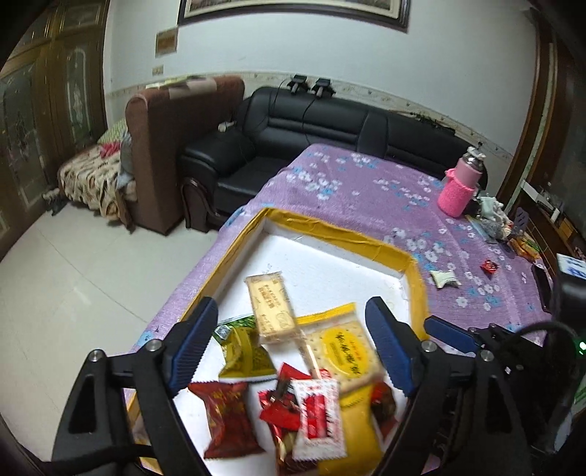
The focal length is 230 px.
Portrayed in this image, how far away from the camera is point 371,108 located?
1246mm

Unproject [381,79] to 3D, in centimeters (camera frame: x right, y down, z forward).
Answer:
(63.5, -113.7, 118.5)

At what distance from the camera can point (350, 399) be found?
0.161m

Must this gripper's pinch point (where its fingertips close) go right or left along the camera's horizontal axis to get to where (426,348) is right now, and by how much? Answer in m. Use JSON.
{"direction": "right", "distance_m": 0.053}

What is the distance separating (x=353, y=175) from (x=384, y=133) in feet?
3.191

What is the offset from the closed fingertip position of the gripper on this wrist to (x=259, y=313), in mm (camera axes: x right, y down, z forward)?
(-29, 34, 74)

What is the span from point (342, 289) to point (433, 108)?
1681 millimetres

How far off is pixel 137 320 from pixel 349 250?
3.600ft

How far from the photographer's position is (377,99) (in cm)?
128.9

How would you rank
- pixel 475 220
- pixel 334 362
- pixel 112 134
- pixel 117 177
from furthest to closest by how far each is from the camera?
pixel 112 134 → pixel 117 177 → pixel 475 220 → pixel 334 362

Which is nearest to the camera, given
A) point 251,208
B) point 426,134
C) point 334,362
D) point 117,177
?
point 334,362

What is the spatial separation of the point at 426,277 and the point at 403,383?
0.297 metres

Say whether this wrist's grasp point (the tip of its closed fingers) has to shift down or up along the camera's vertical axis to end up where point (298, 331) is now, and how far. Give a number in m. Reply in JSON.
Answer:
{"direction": "down", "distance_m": 0.050}

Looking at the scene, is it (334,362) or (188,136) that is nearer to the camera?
(334,362)

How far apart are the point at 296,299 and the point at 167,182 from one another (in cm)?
120.5

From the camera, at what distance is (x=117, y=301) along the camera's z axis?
0.921 metres

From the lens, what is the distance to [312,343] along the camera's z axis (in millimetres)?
192

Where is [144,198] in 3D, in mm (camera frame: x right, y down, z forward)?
(-871, -258, 1119)

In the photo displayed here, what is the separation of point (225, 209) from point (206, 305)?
3.802 feet

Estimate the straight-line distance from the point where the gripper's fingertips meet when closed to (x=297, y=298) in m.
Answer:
0.121

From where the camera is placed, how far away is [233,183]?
1.122m

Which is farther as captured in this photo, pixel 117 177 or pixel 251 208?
pixel 117 177

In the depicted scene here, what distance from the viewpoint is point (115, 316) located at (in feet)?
2.830

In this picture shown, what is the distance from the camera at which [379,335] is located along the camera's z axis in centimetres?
9.3

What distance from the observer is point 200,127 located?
1180 mm

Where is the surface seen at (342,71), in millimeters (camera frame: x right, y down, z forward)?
(369, -1196, 1227)
